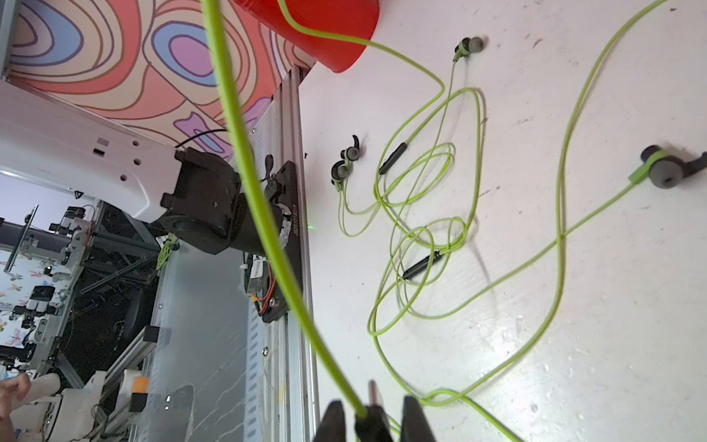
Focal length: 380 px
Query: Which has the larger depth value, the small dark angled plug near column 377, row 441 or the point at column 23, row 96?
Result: the point at column 23, row 96
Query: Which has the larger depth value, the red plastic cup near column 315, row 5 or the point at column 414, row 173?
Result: the red plastic cup near column 315, row 5
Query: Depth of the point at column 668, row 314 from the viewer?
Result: 170 mm
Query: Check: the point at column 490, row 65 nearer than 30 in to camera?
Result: yes
